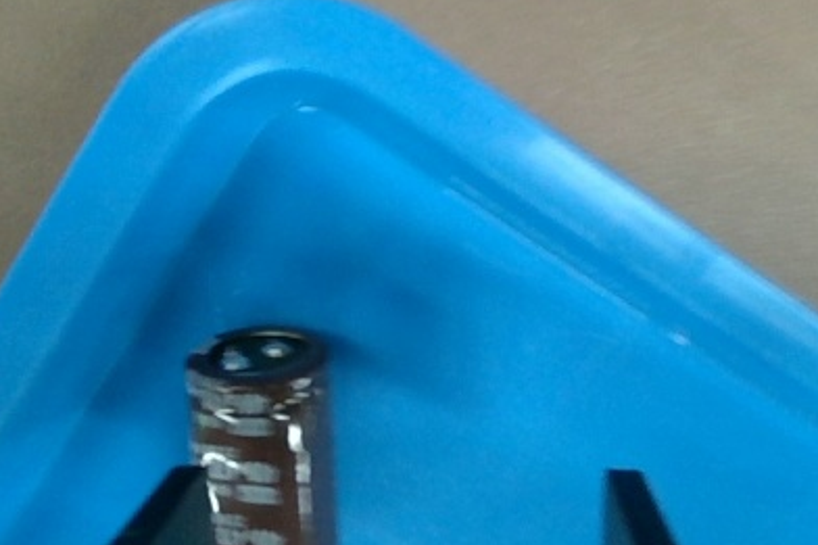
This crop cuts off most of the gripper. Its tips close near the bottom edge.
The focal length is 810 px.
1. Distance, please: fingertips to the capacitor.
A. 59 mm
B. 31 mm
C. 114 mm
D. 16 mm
B. 31 mm
